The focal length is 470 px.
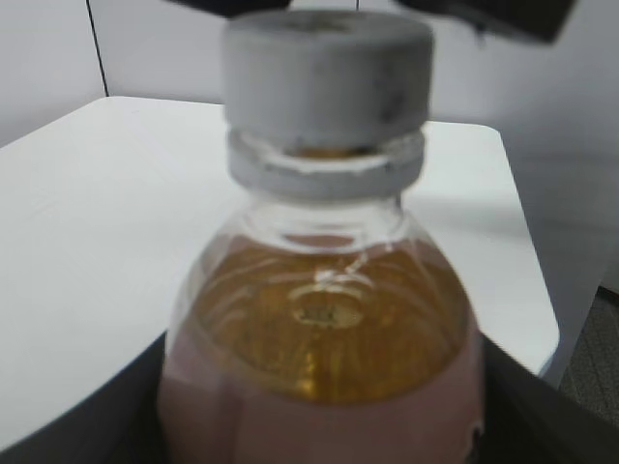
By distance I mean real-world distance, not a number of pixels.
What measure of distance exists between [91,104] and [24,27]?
0.112 metres

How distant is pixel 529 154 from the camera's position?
597mm

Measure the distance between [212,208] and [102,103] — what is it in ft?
1.053

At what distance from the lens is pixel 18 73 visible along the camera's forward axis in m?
0.556

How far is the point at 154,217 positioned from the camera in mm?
398

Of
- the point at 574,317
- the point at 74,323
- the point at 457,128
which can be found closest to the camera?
the point at 74,323

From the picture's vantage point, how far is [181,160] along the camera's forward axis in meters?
0.488

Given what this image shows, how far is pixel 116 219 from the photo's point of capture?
1.289 feet

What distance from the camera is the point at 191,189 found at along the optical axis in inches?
17.26

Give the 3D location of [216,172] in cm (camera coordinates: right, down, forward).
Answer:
(-9.2, -4.3, 46.9)

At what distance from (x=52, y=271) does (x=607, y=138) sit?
0.595 metres

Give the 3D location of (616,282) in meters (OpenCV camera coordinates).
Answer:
(0.732, 0.159, 1.146)

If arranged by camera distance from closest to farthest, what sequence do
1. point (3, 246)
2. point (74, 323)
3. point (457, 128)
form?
1. point (74, 323)
2. point (3, 246)
3. point (457, 128)

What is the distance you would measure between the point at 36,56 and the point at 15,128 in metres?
0.089

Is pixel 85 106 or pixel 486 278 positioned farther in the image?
pixel 85 106

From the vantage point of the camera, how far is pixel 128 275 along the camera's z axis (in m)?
0.334

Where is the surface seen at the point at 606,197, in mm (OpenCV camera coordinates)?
(374, -23, 604)

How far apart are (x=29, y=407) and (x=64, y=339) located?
0.152 ft

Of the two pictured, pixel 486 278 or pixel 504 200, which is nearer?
pixel 486 278

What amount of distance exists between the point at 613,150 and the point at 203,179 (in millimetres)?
481

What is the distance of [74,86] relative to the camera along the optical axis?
62.7 centimetres

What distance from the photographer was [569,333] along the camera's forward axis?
2.357 ft

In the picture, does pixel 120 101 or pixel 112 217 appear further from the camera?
pixel 120 101
